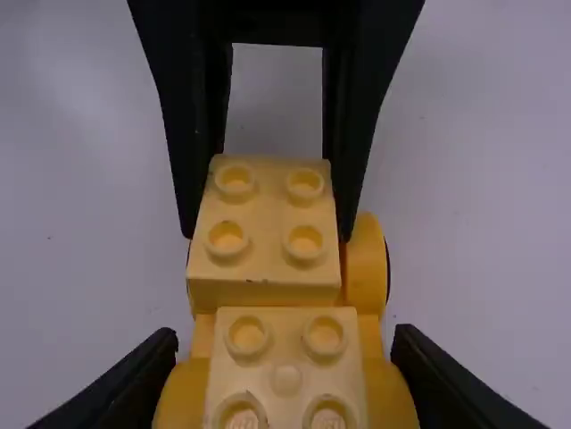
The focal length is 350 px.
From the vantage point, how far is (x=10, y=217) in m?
0.147

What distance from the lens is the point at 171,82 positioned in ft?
0.255

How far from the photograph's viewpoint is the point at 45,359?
0.368 ft

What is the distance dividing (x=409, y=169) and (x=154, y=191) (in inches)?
4.62

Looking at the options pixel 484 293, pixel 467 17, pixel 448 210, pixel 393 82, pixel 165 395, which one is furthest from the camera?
pixel 467 17

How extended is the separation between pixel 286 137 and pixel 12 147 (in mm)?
138

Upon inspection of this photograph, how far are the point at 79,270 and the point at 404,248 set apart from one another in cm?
12.5

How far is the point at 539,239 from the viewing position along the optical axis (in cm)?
13.9

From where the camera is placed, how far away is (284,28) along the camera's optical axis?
11.9 cm

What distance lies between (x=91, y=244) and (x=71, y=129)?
0.265ft

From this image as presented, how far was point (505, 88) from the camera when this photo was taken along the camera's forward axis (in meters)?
0.204

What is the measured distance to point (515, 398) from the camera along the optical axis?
0.342 feet

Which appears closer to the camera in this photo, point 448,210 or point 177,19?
point 177,19

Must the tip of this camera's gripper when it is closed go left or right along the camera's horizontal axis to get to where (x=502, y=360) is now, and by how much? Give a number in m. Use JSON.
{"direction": "right", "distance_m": 0.069}

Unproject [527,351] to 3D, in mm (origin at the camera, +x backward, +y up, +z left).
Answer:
(-113, -43, -78)

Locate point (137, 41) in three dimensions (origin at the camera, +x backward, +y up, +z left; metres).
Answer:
(-0.241, 0.123, 0.103)

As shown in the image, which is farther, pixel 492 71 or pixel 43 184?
pixel 492 71

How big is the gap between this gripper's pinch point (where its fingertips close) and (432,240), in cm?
7.7

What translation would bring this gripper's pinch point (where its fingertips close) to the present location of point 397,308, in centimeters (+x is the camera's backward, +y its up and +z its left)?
(-2.7, 0.3, -3.8)

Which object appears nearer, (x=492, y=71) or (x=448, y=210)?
(x=448, y=210)

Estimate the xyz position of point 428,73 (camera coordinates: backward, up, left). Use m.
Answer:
(-0.214, 0.089, -0.088)

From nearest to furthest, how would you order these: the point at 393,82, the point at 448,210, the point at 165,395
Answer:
the point at 165,395, the point at 448,210, the point at 393,82

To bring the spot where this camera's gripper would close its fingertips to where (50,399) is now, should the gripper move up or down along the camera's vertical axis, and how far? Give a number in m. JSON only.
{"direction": "down", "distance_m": 0.020}

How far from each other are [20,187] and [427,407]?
0.593ft

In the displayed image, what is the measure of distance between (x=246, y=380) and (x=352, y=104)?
64 mm

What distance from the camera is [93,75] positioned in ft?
0.703

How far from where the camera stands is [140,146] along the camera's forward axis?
0.572ft
